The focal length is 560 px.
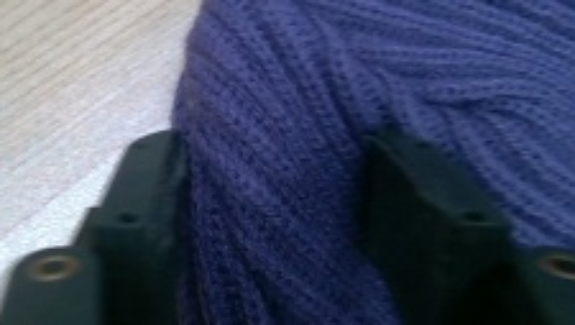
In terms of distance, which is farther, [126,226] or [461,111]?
[461,111]

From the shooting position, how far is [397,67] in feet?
0.34

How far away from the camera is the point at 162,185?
81mm

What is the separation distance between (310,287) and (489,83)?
0.171 ft

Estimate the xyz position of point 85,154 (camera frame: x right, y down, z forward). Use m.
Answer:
(-0.043, -0.002, 0.114)

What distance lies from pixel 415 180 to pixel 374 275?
2.2 centimetres

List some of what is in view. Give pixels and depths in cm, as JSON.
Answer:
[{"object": "purple knit", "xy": [292, 259], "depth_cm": 9.2}]

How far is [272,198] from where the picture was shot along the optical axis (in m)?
0.09

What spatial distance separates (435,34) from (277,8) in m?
0.03

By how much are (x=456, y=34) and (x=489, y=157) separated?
0.03 meters

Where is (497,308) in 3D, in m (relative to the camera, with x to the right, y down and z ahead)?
(0.026, 0.018, 0.073)

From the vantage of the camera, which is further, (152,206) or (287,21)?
(287,21)

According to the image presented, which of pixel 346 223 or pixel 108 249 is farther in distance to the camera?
pixel 346 223

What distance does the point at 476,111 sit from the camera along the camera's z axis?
107mm

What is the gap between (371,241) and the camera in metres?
0.09

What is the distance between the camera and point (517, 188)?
0.352ft

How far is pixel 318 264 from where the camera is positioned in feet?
0.31

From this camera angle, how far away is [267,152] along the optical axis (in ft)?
0.31
